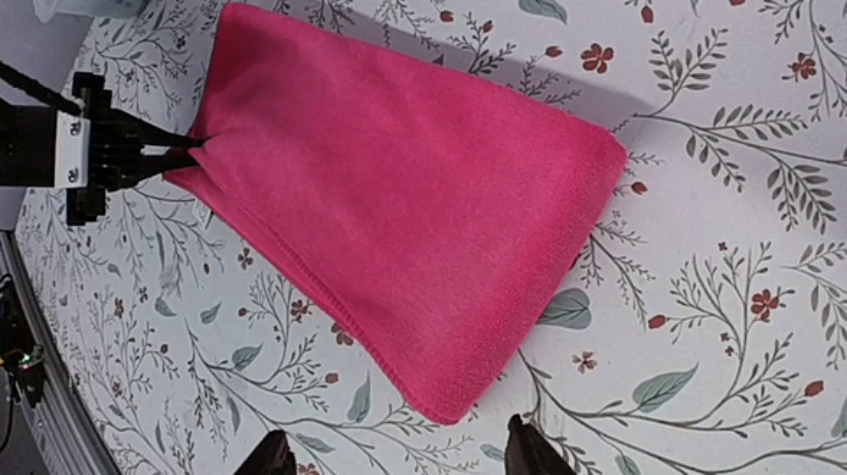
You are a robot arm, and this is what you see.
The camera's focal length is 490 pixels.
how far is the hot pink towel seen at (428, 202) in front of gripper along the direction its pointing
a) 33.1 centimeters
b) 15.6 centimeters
b
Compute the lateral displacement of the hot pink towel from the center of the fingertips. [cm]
1.6 centimeters right
